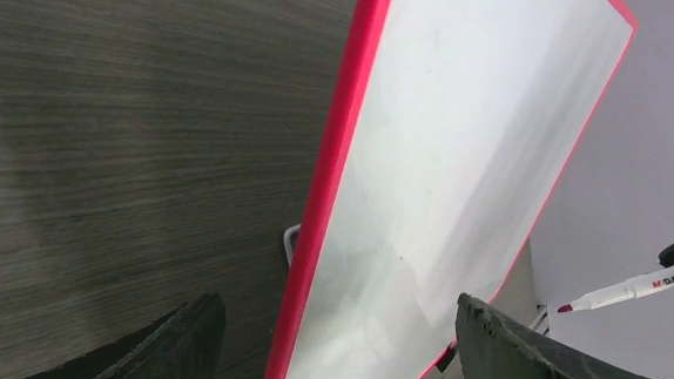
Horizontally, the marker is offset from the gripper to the right.
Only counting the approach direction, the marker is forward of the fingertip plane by 42 millimeters.
